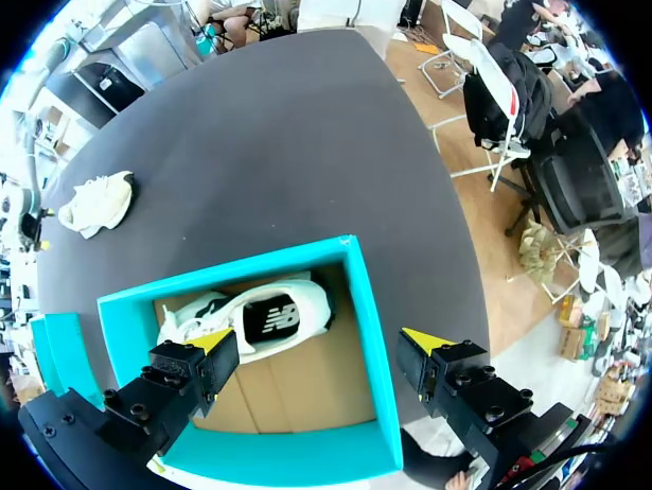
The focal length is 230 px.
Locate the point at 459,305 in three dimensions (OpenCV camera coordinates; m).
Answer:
(0.228, 0.103, 0.323)

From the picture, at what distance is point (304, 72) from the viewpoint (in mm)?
402

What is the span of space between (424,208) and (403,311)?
17.2 cm

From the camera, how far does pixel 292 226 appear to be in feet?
1.134

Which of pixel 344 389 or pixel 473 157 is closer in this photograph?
pixel 344 389

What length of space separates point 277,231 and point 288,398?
0.272 metres

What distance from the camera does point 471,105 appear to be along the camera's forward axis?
710mm

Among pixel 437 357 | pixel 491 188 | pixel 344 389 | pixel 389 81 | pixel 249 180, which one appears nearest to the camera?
pixel 437 357

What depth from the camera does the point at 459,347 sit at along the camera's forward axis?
74mm

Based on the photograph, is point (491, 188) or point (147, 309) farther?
point (491, 188)

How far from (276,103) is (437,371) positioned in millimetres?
486

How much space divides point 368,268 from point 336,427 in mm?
280

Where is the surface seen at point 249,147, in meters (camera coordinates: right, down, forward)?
(-0.139, -0.179, 0.369)

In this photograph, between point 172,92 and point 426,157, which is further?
point 172,92

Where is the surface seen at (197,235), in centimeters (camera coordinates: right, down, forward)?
(-22.3, -1.6, 34.5)

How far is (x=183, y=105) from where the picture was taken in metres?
0.397

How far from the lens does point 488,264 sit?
107.0cm

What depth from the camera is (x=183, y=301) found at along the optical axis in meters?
0.320

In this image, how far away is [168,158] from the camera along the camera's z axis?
1.223ft

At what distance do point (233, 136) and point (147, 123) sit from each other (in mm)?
325

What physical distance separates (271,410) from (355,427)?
0.469 feet

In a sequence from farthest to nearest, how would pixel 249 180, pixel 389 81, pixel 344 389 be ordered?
pixel 389 81 → pixel 249 180 → pixel 344 389

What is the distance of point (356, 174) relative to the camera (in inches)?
14.10
